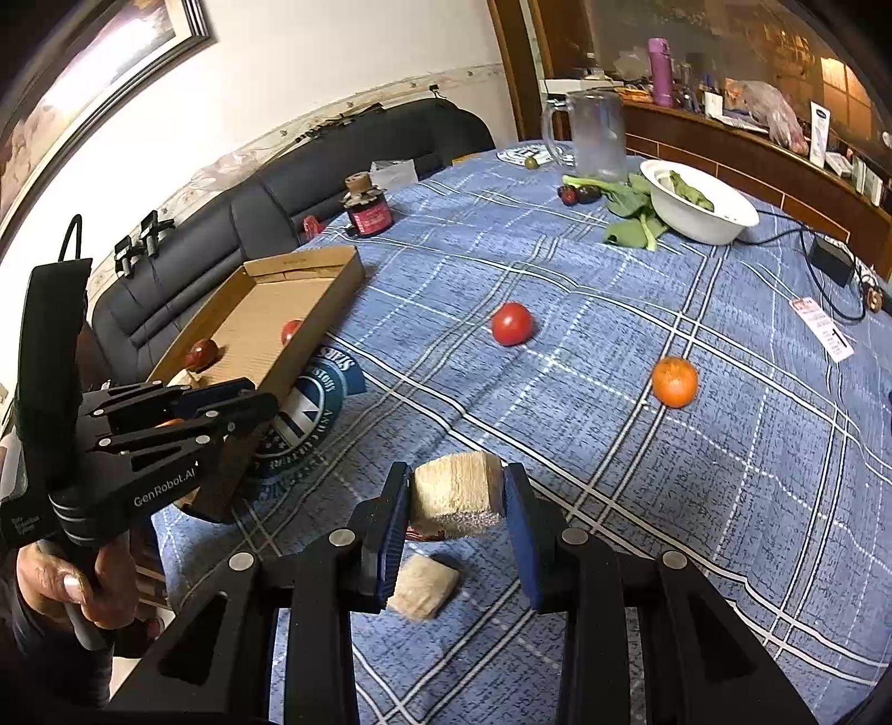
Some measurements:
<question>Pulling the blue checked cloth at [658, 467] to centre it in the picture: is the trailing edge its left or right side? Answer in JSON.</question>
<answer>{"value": "right"}</answer>
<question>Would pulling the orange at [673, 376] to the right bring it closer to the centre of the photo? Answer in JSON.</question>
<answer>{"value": "no"}</answer>
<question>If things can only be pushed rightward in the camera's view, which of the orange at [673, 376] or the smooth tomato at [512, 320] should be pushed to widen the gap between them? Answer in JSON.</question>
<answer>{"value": "the orange"}</answer>
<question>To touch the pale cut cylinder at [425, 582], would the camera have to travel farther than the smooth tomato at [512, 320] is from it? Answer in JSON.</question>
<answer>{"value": "no"}</answer>
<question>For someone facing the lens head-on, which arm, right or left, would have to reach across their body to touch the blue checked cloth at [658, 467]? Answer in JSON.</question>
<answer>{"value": "right"}</answer>
